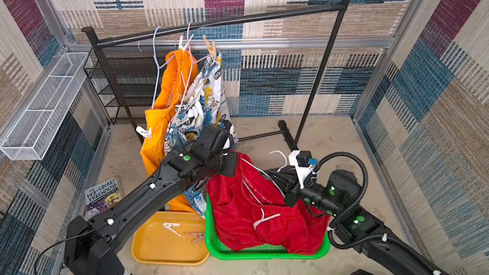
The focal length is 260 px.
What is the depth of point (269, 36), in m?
0.960
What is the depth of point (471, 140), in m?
0.686
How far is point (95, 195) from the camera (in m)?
0.959
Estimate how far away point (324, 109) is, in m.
1.247
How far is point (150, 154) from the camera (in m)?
0.652
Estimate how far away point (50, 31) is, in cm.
88.6
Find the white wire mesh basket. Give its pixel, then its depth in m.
(32, 135), 0.721 m
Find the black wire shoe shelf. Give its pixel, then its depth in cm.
(129, 64), 104.3 cm
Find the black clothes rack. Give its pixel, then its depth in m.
(98, 40), 0.587 m
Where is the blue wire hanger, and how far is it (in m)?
(159, 67), 0.654 m
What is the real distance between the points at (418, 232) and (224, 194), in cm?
68.7
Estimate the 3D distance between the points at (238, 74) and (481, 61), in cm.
73.4
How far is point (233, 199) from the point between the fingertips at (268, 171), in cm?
15.5
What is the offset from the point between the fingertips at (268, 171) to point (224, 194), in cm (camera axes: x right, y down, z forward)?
-12.2, 8.0, 7.9
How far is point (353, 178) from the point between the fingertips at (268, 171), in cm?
22.0
